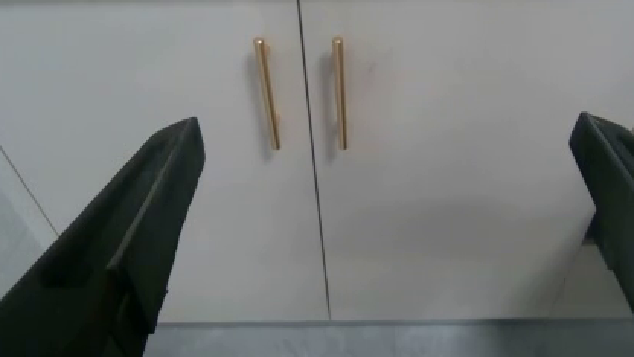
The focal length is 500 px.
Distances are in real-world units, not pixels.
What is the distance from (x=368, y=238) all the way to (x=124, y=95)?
0.33 m

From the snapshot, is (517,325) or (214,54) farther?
(517,325)

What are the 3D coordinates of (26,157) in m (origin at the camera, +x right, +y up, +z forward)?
(-0.316, 0.023, 0.564)

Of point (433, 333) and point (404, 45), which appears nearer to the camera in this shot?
point (404, 45)

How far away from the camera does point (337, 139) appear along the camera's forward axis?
1.687ft

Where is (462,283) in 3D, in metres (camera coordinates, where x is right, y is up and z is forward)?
(0.214, -0.153, 0.718)

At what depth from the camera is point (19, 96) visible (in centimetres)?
50.7

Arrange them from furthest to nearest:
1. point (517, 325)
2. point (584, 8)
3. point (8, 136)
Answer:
point (517, 325) → point (8, 136) → point (584, 8)

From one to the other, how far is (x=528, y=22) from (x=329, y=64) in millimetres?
178

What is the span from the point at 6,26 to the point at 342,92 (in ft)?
1.00

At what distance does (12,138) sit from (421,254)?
495 mm

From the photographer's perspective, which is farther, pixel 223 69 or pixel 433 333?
pixel 433 333

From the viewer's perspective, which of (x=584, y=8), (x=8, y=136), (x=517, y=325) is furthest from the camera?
(x=517, y=325)

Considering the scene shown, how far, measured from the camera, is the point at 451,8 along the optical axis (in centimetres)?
40.6

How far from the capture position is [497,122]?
488mm

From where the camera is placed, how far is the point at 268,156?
1.761ft

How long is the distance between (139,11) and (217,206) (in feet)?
0.81

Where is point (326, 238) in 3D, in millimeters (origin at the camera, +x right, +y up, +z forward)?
(14, -76, 635)

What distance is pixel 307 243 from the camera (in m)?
0.65

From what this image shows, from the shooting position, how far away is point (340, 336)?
915 millimetres

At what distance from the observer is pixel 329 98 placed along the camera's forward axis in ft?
1.57

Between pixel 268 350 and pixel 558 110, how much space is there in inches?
26.06

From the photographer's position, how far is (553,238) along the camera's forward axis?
0.62 m
